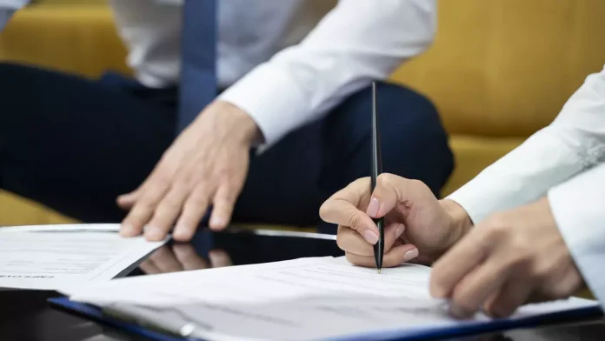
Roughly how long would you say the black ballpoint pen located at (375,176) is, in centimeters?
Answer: Around 14.0 centimeters, longest side.
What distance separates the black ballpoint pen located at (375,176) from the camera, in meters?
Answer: Looks like 0.758 meters.
